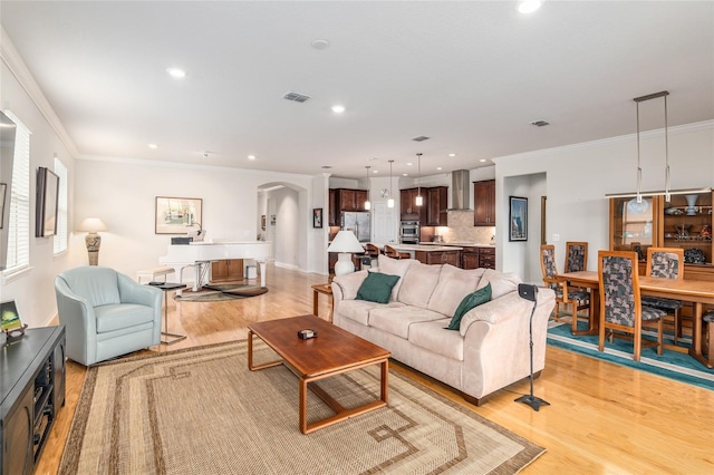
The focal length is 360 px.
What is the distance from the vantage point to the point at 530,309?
113 inches

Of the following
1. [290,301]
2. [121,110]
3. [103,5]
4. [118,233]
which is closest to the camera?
[103,5]

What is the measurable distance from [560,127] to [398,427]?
15.2 feet

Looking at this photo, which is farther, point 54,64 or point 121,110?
point 121,110

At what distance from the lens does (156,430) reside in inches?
90.8

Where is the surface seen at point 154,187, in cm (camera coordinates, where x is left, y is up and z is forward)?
(441, 108, 788)

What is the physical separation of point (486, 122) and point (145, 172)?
694 centimetres

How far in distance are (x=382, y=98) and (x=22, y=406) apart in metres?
3.71

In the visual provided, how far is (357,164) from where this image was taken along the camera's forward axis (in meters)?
8.12

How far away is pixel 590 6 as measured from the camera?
2.30m

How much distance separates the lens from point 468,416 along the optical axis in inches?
98.0

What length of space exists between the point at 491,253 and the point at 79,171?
8.71m

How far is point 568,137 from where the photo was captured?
5.59 metres

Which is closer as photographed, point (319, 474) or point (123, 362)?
point (319, 474)

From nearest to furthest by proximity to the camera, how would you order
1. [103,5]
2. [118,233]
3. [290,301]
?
[103,5], [290,301], [118,233]

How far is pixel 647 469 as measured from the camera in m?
1.96

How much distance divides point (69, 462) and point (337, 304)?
2623 millimetres

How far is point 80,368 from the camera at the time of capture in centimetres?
330

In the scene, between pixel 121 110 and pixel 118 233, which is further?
pixel 118 233

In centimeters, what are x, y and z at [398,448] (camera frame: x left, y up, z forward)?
(-25, -125, 214)

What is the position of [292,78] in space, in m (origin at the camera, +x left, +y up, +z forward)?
(0.61, 1.51, 3.43)

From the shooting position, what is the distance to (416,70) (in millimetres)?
3252

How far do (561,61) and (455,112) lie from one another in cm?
144
